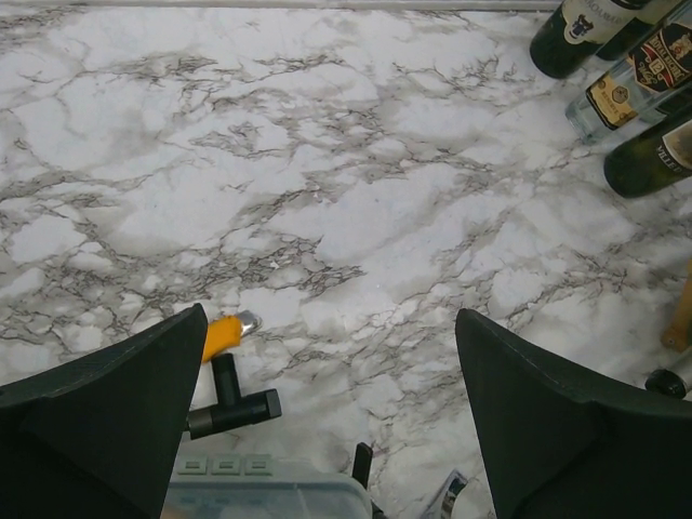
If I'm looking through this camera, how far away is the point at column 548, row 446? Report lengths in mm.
83 mm
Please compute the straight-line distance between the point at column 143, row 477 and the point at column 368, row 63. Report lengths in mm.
497 mm
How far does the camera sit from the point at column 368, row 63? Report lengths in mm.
499 mm
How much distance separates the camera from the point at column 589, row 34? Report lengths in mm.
489 mm
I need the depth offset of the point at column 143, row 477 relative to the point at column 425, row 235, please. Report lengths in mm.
-356 mm
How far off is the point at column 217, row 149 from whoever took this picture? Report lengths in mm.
430 mm
